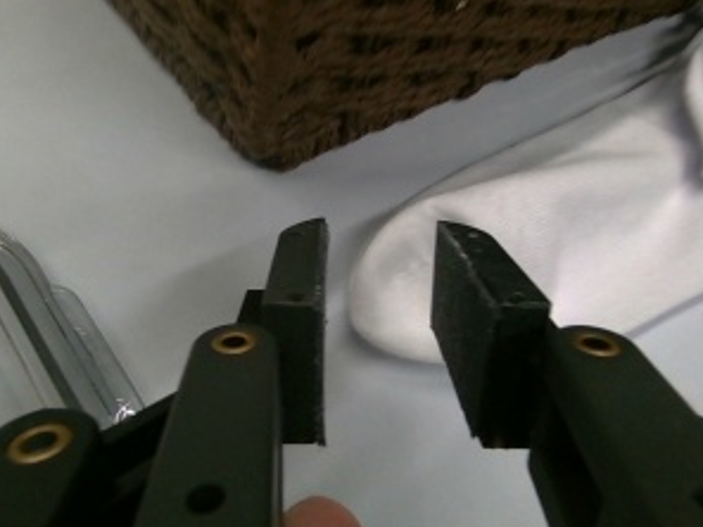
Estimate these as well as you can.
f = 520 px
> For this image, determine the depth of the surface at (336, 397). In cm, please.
Looks like 11.7 centimeters.
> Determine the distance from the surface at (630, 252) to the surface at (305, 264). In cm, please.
It's about 12.1 centimeters.
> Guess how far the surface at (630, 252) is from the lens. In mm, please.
163 millimeters.
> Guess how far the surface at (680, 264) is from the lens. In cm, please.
That's 16.5 centimeters.
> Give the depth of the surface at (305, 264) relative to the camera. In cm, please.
Roughly 8.8 centimeters from the viewpoint.
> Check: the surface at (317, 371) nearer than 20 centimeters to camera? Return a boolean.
True
